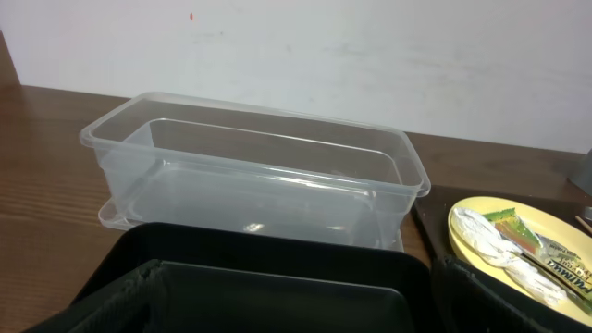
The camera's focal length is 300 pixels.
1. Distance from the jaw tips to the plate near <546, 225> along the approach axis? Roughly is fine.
Something like 24 cm.
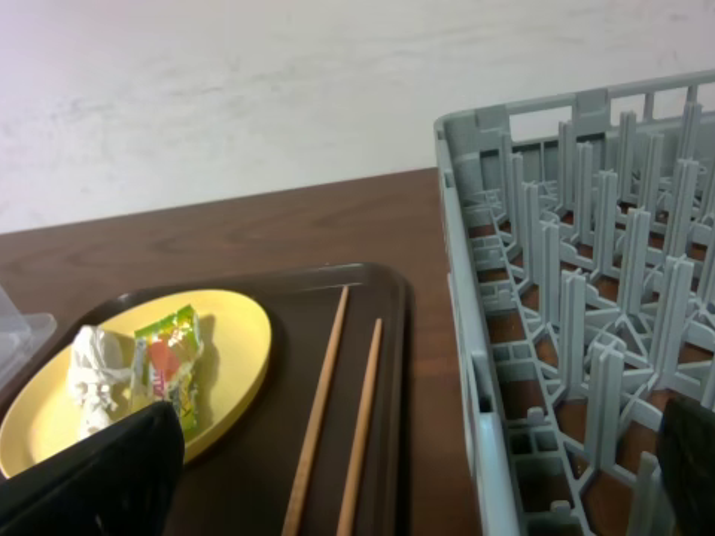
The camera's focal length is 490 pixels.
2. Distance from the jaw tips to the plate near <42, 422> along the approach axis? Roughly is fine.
Something like 19 cm.
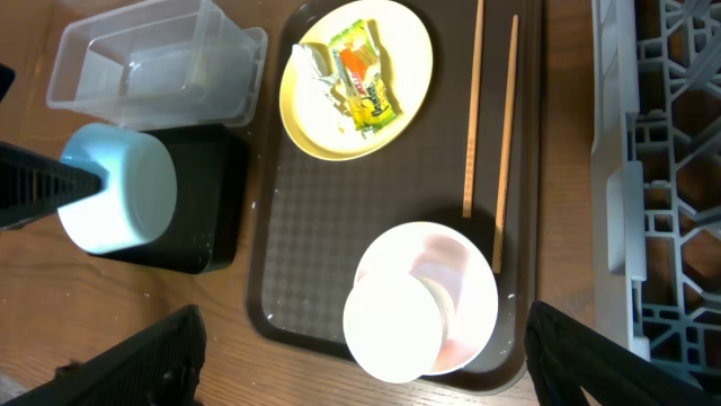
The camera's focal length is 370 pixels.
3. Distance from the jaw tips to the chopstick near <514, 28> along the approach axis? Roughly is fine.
Something like 30 cm.
